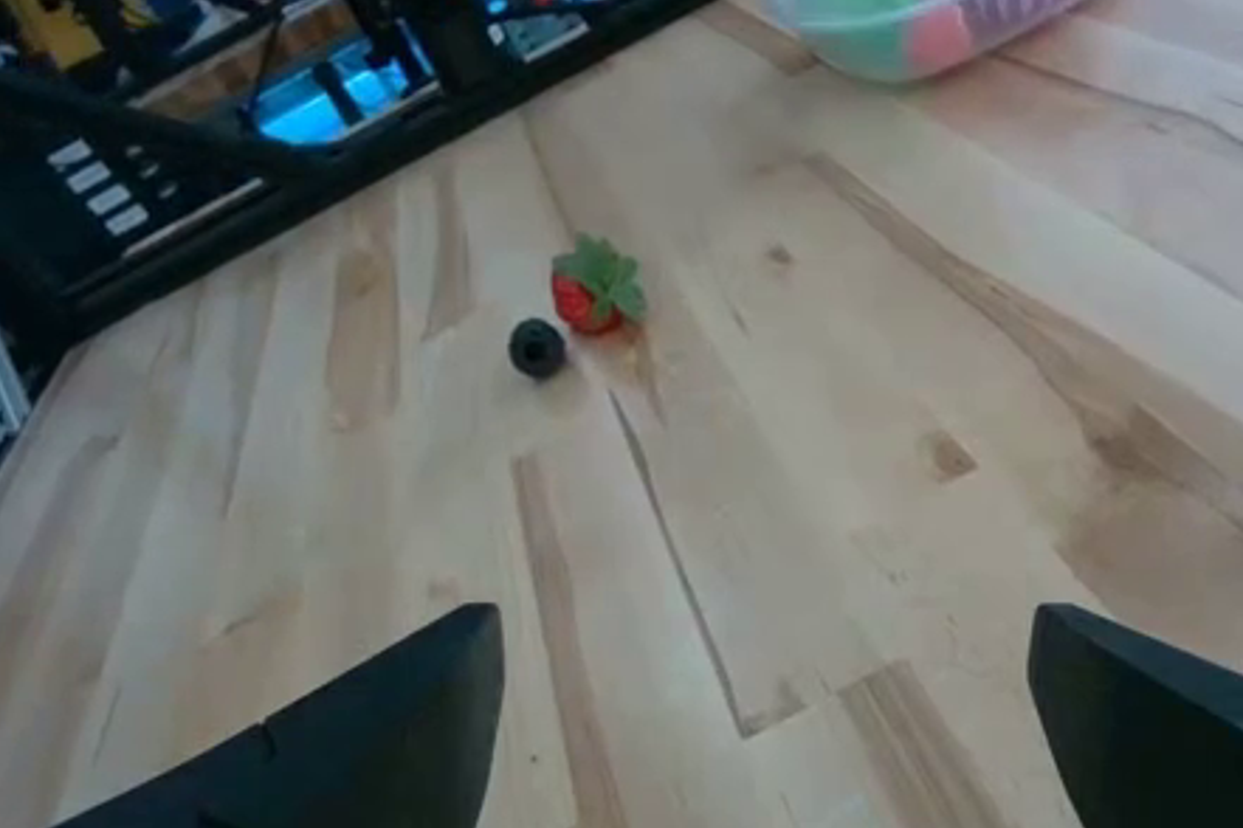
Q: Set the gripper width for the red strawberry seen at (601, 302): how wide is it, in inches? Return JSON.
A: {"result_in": 1.4}
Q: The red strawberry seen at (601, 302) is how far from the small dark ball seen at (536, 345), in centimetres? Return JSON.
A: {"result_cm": 3.2}
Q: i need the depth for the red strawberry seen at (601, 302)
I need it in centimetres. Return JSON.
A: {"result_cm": 37.4}
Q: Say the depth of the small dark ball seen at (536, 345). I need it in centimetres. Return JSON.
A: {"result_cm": 37.4}
